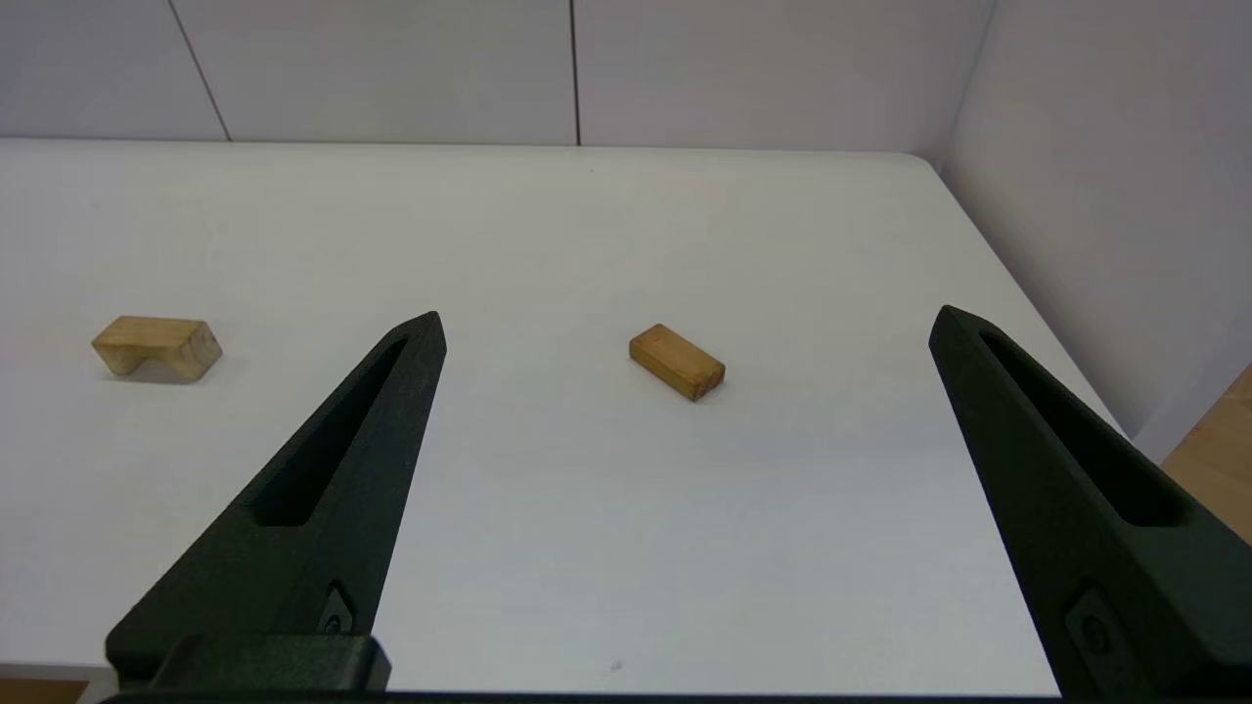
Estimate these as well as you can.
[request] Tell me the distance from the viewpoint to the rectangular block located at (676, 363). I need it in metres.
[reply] 0.396 m.
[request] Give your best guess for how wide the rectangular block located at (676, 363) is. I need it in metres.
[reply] 0.032 m.
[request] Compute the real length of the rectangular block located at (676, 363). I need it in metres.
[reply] 0.060 m.
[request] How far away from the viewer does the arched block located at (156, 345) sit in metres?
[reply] 0.402 m.
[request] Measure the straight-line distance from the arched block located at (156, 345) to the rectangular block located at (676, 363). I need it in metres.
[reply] 0.338 m.
